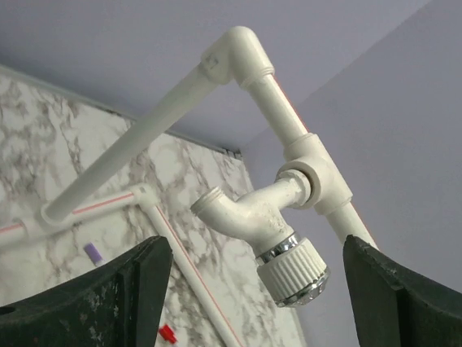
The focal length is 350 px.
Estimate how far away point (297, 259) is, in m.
0.196
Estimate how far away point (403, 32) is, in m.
0.787
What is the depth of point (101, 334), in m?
0.089
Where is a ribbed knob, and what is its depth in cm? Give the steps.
Position in the image: (289, 274)
Edge pixels: (269, 292), (322, 259)
Apparent size = √((322 − 269)² + (292 − 259)²) = 62 px
Physical size ≈ 3.5 cm
Distance = focal length × physical size ÷ apparent size = 350 × 3.5 ÷ 62 = 19.8 cm
